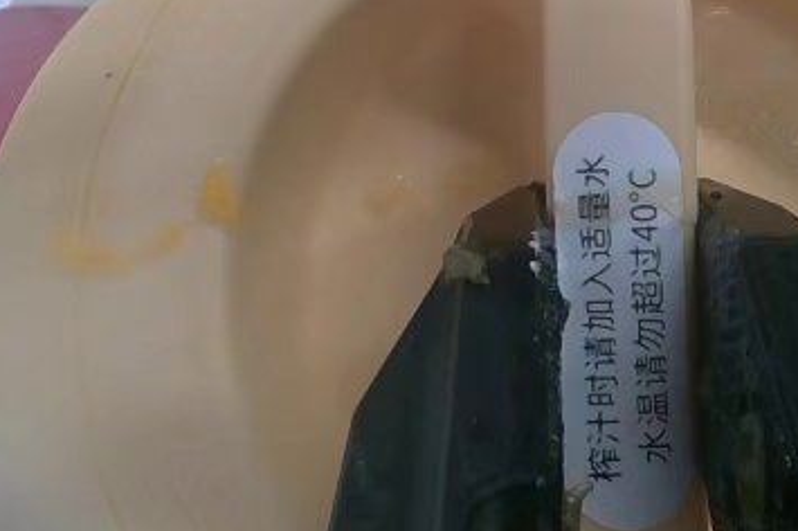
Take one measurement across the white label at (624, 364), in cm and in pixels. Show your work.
Real span ≈ 4.0 cm
Endpoints: (614, 113), (632, 529)
Apparent span = √((632 - 614)² + (529 - 113)²) = 416 px
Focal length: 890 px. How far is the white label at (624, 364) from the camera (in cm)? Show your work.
Distance = focal length × real span / apparent span = 890 × 4.0 / 416 = 8.6 cm
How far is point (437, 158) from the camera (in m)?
0.112
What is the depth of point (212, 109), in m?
0.100
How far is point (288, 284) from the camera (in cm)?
10.4
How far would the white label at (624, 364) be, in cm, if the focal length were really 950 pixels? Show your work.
Distance = focal length × real span / apparent span = 950 × 4.0 / 416 = 9.1 cm
